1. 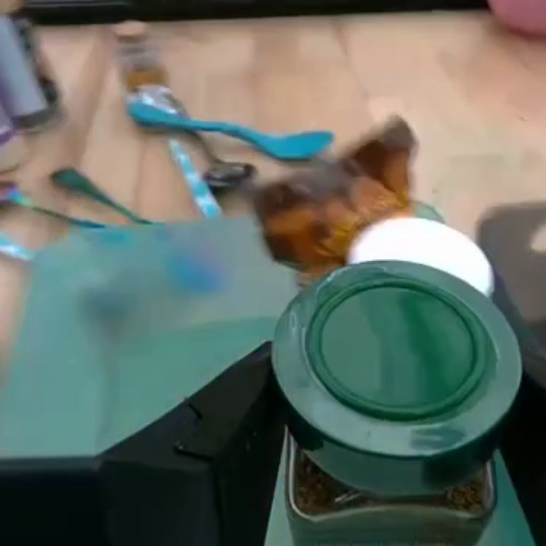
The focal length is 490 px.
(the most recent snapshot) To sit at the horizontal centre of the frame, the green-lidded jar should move left.
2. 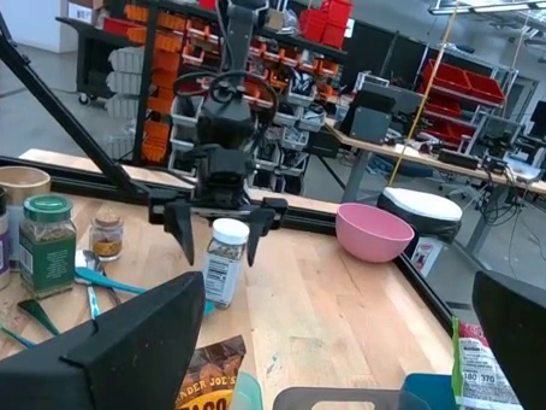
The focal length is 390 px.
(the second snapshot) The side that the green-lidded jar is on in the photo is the left.
